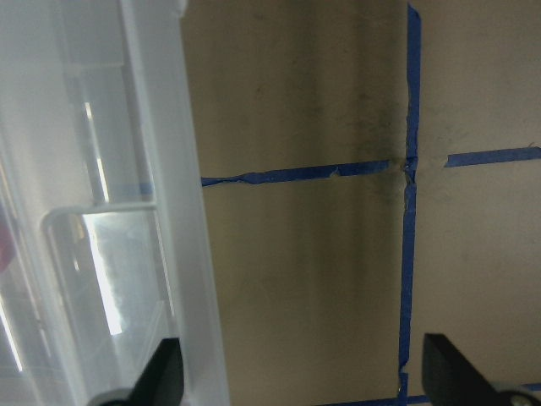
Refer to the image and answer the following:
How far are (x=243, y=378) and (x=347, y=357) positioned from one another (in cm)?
10.0

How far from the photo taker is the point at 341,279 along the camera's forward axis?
0.339 metres

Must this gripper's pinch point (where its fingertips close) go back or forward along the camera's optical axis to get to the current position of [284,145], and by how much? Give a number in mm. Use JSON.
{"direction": "forward", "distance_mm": 140}

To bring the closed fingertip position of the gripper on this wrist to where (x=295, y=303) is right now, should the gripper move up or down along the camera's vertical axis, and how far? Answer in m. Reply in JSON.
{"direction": "down", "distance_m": 0.031}

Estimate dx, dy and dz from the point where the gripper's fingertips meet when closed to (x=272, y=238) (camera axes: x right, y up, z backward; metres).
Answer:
(-0.013, 0.029, -0.164)

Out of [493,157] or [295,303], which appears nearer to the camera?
[493,157]

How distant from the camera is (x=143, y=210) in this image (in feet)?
1.005

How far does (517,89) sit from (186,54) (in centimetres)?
24.8

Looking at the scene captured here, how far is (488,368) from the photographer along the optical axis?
377 millimetres

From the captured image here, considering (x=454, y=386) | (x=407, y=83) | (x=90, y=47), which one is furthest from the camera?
(x=407, y=83)

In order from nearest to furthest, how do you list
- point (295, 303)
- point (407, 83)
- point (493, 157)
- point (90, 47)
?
point (90, 47), point (407, 83), point (493, 157), point (295, 303)

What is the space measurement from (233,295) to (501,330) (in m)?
0.252

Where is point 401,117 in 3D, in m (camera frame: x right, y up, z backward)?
(0.096, 0.063, -0.297)

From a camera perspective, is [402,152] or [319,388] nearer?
[402,152]

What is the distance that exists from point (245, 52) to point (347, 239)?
0.549ft

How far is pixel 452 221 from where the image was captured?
0.326m

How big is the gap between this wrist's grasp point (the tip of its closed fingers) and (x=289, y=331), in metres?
0.203

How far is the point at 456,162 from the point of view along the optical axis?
31.0 cm

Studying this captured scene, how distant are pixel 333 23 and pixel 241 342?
0.275 metres

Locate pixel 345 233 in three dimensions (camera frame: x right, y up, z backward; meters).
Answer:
(0.058, -0.027, -0.325)

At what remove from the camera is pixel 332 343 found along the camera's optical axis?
0.360m

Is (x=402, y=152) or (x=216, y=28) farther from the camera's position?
(x=402, y=152)

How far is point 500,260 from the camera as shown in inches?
13.37

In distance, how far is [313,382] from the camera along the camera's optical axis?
0.373 m

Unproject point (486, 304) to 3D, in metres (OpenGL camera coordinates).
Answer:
(0.192, -0.095, -0.354)

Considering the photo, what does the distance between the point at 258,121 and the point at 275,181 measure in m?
0.049

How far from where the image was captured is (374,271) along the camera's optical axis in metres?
0.338
